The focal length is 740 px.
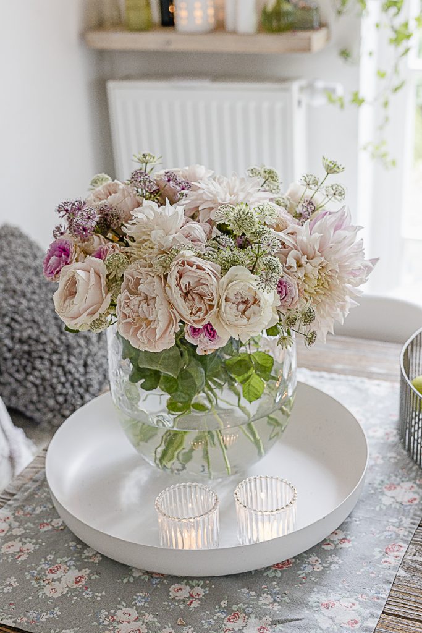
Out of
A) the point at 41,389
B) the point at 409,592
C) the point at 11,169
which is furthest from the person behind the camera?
the point at 11,169

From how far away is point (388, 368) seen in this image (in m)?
1.34

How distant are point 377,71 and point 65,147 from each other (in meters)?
1.02

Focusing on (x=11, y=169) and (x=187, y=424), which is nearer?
(x=187, y=424)

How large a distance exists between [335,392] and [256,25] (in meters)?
1.37

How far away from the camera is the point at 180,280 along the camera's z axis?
0.81 meters

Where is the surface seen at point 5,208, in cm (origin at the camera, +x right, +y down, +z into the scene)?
(-62, -33, 223)

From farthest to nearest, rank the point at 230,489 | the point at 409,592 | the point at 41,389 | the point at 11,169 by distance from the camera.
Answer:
the point at 11,169, the point at 41,389, the point at 230,489, the point at 409,592

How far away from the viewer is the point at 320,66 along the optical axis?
233cm

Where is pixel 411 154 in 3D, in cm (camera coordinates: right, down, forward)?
(68, -55, 252)

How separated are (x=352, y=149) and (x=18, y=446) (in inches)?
57.6

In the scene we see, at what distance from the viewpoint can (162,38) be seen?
2295mm

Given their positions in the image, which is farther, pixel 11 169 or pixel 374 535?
pixel 11 169

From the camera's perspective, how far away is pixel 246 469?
3.45 ft

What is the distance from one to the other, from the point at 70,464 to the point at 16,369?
22.5 inches

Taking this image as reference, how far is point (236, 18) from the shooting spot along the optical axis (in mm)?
2207

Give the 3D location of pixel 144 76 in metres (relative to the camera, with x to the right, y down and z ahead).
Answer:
(-0.23, -0.82, 2.55)

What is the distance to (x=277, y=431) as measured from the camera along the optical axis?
103cm

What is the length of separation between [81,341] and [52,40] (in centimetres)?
113

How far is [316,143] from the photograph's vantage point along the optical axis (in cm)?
243

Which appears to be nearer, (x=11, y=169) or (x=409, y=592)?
(x=409, y=592)

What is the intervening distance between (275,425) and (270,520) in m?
0.15

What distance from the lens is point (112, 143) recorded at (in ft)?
8.89
